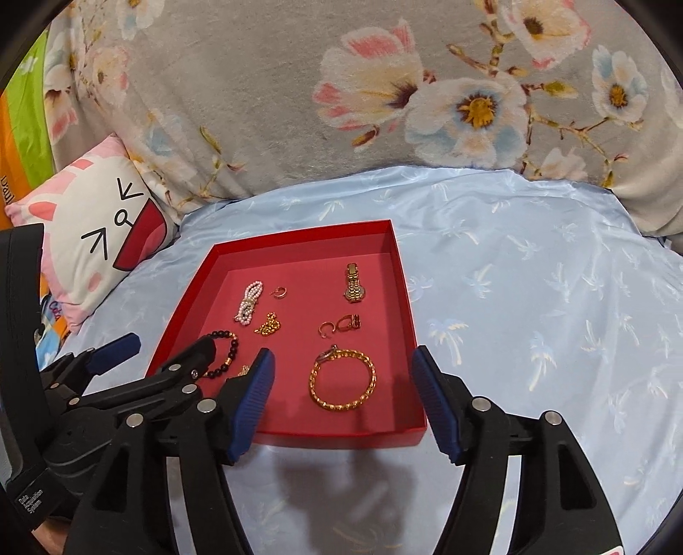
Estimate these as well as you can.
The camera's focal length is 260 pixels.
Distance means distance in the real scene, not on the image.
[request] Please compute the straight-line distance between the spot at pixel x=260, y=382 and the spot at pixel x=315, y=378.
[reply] ~13.7 centimeters
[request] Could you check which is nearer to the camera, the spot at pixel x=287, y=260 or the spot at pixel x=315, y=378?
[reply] The spot at pixel x=315, y=378, by the look of it.
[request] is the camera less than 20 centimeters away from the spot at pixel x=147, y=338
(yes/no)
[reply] No.
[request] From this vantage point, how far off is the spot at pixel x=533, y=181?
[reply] That's 38.9 centimeters.
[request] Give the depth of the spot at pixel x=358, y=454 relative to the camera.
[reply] Looks like 17.3 centimeters.
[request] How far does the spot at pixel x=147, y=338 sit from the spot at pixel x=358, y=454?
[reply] Looks like 31.6 centimeters.
